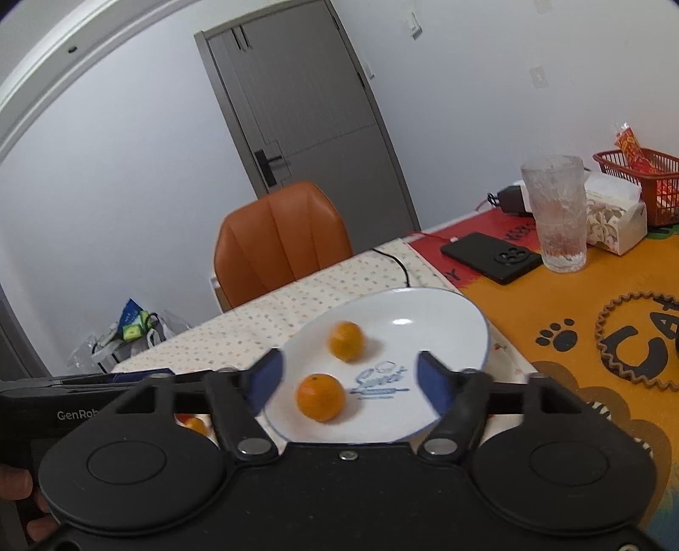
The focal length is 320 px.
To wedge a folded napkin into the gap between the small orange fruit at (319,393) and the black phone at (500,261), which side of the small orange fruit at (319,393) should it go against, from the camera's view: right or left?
right
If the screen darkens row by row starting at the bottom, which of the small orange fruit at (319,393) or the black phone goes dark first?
the small orange fruit
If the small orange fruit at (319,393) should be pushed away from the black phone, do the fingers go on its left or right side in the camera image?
right
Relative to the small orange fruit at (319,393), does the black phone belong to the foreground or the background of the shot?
the background
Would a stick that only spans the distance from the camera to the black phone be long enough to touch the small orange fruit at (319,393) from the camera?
yes
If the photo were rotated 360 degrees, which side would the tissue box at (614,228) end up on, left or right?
right
